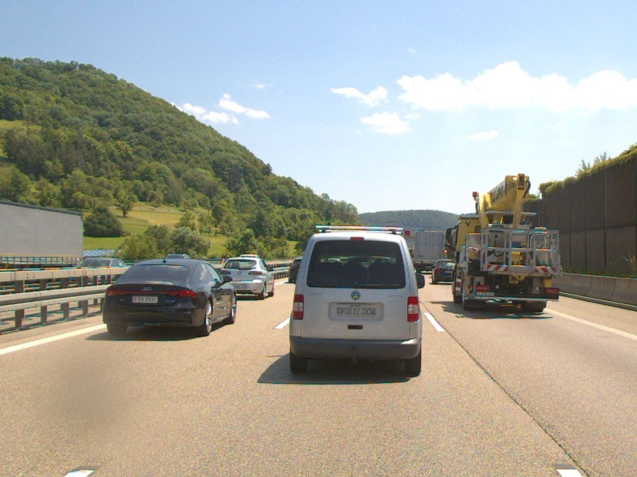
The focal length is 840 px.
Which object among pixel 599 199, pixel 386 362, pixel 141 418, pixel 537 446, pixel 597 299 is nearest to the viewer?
pixel 537 446

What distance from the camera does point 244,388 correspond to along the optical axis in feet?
32.1

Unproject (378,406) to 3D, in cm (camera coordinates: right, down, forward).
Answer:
(62, 165, 854)

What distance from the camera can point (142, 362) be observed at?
1220cm

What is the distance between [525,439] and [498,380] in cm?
352

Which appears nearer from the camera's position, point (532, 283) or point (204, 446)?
point (204, 446)

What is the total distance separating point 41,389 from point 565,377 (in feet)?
20.8

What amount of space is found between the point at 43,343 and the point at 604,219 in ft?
97.9

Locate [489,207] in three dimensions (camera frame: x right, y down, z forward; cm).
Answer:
(575, -99, 2788)

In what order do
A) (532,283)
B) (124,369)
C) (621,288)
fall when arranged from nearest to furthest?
(124,369) → (532,283) → (621,288)

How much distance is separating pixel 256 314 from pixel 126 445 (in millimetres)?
15344

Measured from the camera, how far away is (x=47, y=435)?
23.8 feet

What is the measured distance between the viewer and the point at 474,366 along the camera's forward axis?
11.7 meters

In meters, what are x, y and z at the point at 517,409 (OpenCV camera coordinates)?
(2.02, 1.66, 8.35)

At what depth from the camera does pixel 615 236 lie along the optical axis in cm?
3635

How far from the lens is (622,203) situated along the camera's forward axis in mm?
35248

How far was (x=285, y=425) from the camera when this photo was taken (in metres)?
7.61

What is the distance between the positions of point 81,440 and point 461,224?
22928 millimetres

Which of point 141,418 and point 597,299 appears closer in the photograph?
point 141,418

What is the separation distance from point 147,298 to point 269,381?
532cm

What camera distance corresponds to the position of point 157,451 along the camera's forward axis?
21.7 feet

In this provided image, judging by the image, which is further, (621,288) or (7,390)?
(621,288)

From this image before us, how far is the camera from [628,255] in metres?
34.5
